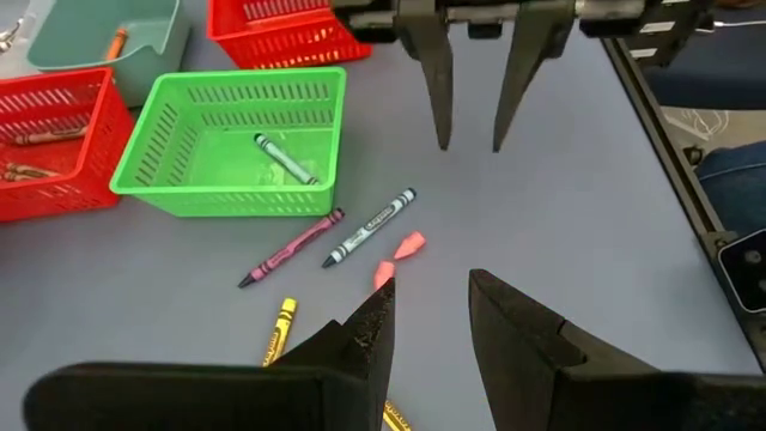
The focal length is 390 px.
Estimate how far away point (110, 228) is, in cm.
30.7
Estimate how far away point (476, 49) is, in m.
0.380
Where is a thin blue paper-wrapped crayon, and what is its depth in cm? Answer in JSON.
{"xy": [293, 168], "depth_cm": 31.5}
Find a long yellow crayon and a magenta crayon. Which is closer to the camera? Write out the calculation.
Long yellow crayon: pixel (285, 316), depth ≈ 25.6 cm
Magenta crayon: pixel (333, 217), depth ≈ 29.1 cm
Compare the depths: 25.6 < 29.1
Closer: long yellow crayon
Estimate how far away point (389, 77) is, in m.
0.369
